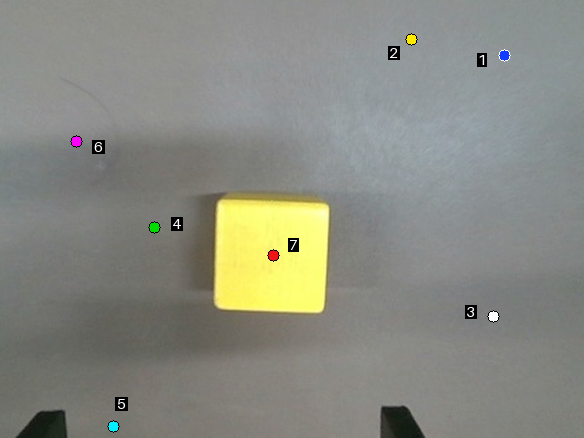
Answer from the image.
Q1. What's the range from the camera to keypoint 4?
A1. 11.0 inches

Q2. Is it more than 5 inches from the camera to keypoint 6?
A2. yes

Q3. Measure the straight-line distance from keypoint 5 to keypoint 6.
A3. 6.3 inches

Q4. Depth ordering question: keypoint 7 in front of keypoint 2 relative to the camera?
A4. yes

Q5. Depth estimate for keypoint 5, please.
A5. 11.5 inches

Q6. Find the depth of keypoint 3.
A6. 11.6 inches

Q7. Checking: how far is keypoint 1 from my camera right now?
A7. 11.0 inches

